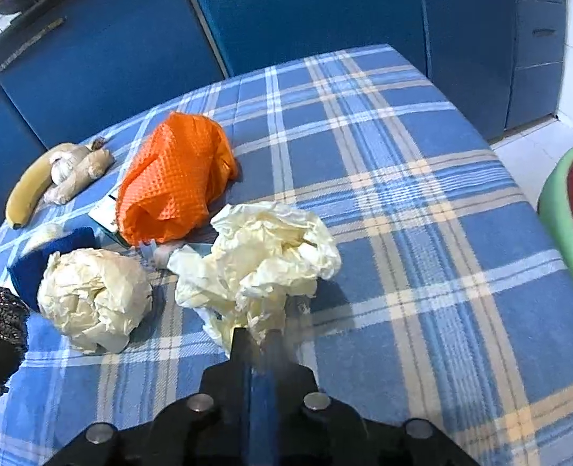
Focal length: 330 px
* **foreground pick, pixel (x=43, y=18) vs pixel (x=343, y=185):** pixel (x=343, y=185)
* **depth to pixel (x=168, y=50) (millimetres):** 482
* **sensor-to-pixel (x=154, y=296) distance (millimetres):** 176
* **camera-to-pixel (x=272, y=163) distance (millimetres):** 226
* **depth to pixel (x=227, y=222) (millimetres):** 127
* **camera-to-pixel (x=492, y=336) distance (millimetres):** 116
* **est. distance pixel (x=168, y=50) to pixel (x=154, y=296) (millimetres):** 488
